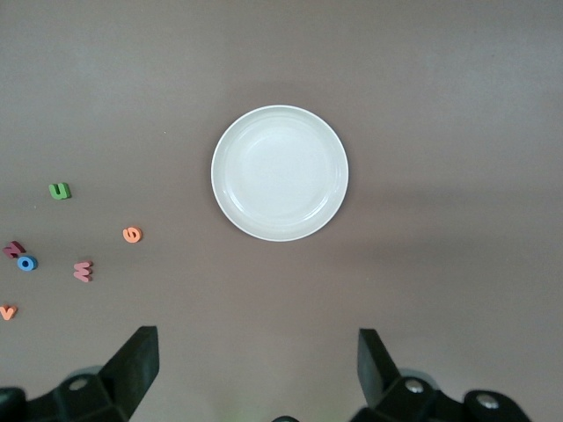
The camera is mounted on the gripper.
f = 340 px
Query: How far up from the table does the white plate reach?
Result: About 2.0 centimetres.
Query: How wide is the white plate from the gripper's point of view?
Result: About 19.9 centimetres.
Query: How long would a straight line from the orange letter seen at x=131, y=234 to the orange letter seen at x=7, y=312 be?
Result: About 26.3 centimetres.
